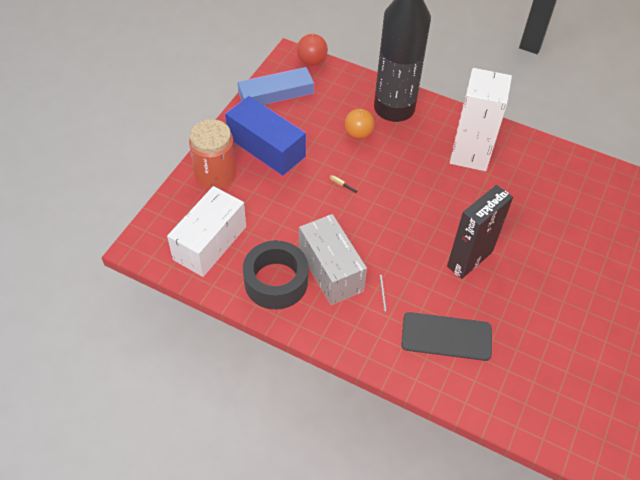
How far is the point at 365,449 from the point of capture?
82.71 inches

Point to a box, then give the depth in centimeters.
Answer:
(479,231), 123.0 centimeters

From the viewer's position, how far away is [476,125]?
1399 mm

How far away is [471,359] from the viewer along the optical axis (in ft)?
4.11

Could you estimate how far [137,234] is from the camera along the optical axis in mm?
1383

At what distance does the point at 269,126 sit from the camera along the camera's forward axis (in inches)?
57.11

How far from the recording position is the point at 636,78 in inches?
118.14

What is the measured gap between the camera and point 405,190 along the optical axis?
145.7cm

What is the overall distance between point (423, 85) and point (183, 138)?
95.3 centimetres

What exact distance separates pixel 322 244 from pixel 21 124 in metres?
1.91

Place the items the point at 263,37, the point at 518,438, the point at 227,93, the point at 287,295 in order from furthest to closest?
the point at 263,37, the point at 227,93, the point at 287,295, the point at 518,438

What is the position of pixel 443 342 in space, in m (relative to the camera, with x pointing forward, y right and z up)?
(1.259, 0.206, -0.171)

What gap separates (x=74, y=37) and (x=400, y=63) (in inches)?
80.94

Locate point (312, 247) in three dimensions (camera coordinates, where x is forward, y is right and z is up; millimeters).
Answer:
(1283, -13, -13)

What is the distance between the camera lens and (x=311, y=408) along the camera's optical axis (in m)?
2.17

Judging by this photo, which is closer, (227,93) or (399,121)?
(399,121)

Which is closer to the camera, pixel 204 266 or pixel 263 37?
pixel 204 266

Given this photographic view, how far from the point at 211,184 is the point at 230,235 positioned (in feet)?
0.43
